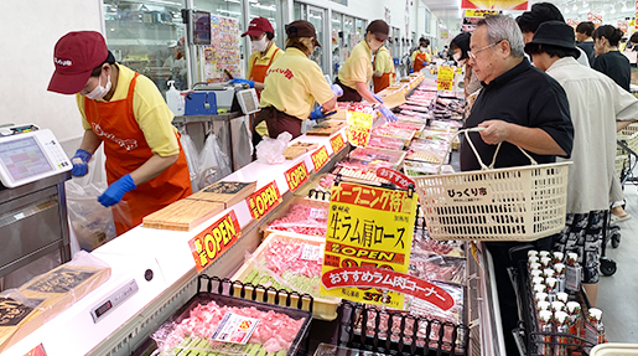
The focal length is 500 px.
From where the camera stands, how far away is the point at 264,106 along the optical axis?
13.9 feet

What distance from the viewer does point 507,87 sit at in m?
2.20

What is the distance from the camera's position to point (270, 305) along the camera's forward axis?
6.08 ft

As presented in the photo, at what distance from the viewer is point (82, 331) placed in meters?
1.29

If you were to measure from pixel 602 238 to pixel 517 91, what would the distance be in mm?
2870

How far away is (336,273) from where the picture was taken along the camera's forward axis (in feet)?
5.34

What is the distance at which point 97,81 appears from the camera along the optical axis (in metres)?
2.51

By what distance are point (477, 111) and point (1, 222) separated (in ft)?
7.66

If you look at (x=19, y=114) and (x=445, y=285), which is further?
(x=19, y=114)

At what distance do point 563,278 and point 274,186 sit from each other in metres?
1.37

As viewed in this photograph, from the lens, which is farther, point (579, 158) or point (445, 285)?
point (579, 158)

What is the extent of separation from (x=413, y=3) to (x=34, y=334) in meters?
28.8

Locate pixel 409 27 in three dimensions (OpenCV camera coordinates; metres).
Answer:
(4.86, -8.05, 26.69)

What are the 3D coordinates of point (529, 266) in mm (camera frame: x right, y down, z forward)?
(784, 327, 1858)

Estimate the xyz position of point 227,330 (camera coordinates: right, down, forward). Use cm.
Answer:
(-31, 52, 171)

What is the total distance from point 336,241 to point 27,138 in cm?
186

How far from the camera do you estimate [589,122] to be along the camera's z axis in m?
2.77

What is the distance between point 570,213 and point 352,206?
1849mm

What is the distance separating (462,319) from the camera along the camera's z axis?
200cm

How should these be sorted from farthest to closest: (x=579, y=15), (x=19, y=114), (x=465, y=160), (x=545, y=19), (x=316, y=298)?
(x=579, y=15) → (x=19, y=114) → (x=545, y=19) → (x=465, y=160) → (x=316, y=298)

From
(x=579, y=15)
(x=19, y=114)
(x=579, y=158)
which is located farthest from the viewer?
(x=579, y=15)

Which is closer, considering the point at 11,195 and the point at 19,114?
the point at 11,195

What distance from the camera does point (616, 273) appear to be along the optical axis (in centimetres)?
431
